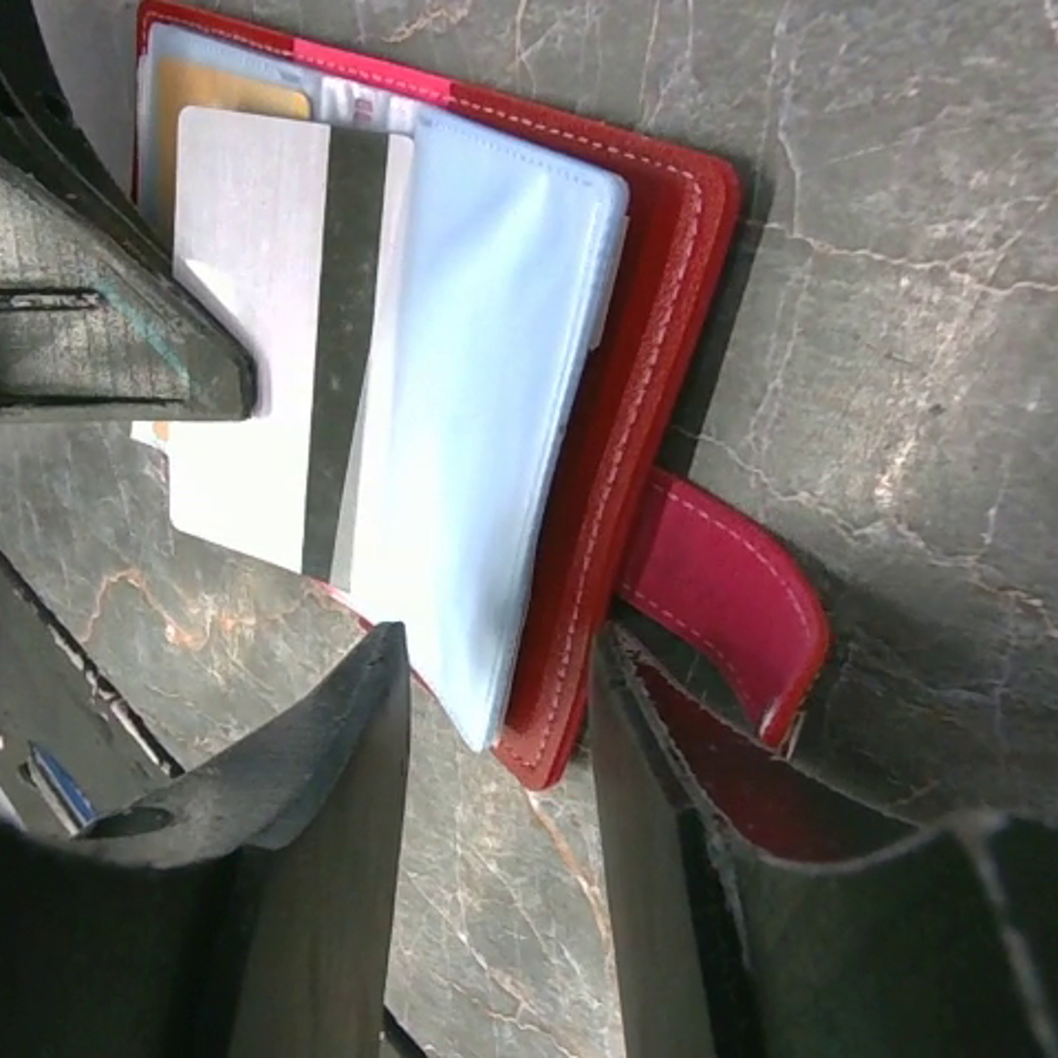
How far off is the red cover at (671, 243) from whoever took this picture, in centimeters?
Roughly 12.3 centimeters.
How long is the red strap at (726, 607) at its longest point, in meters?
It's about 0.034 meters long.
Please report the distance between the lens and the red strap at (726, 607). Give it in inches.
Estimated at 5.2 inches.
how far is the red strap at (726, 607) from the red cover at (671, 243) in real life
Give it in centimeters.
Close to 4.9 centimeters.
